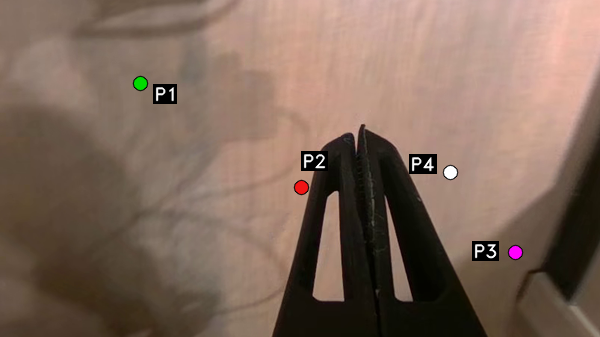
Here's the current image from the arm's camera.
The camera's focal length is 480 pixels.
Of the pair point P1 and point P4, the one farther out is point P4.
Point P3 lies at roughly 21 inches from the camera.
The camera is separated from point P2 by 17 inches.
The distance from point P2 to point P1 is 6 inches.
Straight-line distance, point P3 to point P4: 6 inches.
